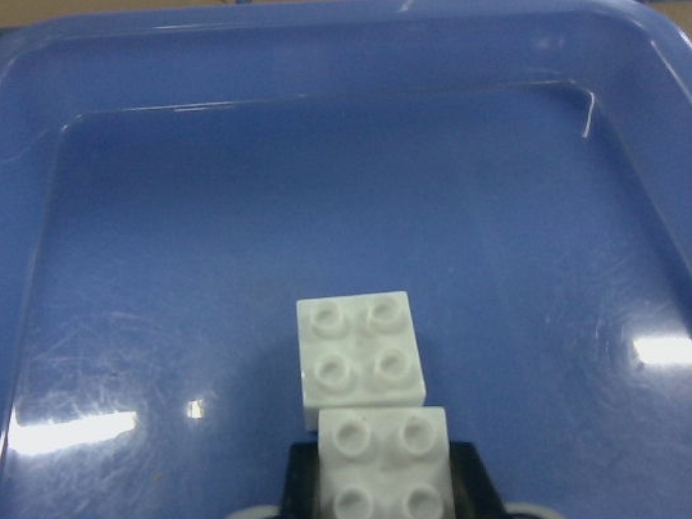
### What distance separates the spot at (148, 397) from the camera in centimetres?
It's roughly 17.2 cm from the lens.

### Judge whether the spot at (31, 200) lies more than 10 cm away from the camera. Yes or no?
yes

### Which is farther away in this picture, the spot at (551, 186) or the spot at (141, 474)?
The spot at (551, 186) is deeper.

### I'd like the distance from the camera to the spot at (149, 244). (Unit: centimetres)
It's roughly 20.3 cm from the lens.

### Is it more than 30 cm from the camera to the spot at (417, 236)? Yes or no?
no

### I'd like the distance from the camera to the spot at (526, 164). (Unit: centimetres)
The depth is 23.0 cm.

### Please determine how far apart the spot at (31, 200) and the spot at (141, 474) are. (Unit: centimetres)
The distance is about 10.7 cm.

